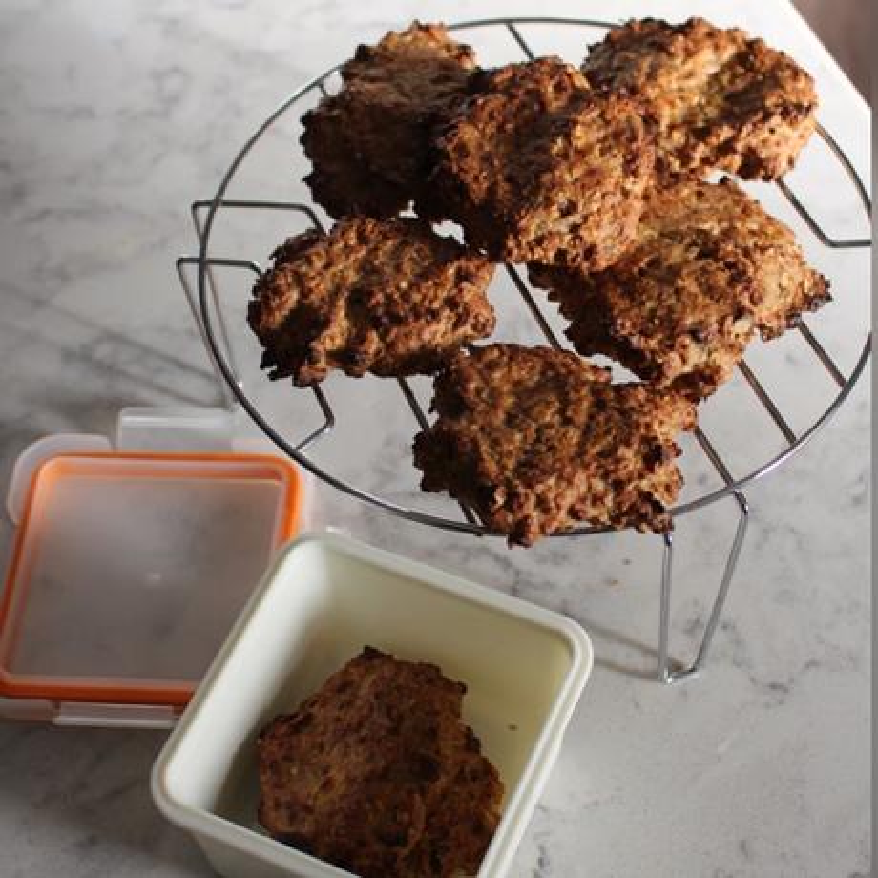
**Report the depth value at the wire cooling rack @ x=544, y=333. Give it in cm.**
76.9

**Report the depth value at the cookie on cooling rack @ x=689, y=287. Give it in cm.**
72.4

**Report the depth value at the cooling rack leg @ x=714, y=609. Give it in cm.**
77.0

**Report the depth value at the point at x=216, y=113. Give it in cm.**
95.6

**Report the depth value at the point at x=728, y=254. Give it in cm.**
73.0

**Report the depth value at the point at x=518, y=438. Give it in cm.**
69.2

